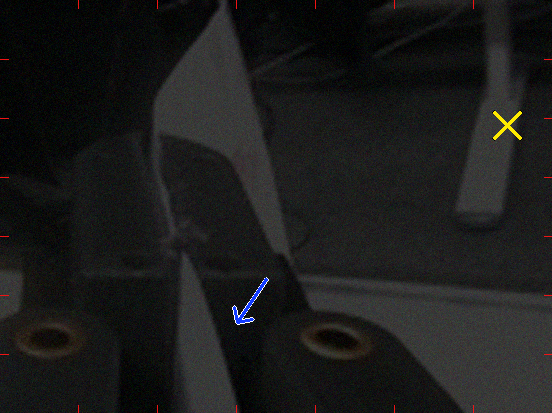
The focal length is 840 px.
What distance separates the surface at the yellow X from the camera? Approx. 1.66 metres
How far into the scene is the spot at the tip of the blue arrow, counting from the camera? Approx. 0.08 metres
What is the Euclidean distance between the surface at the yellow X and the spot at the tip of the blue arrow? Approx. 1.63 metres
